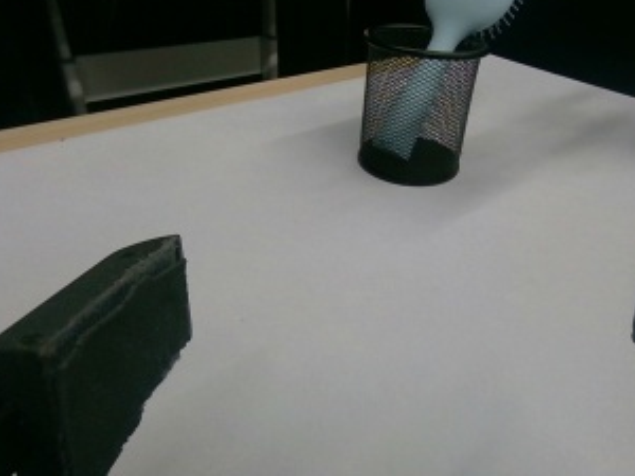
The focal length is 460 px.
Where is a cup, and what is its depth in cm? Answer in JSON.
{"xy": [418, 87], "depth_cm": 30.8}
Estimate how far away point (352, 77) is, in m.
0.621
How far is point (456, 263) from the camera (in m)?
0.278
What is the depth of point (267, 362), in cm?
20.5
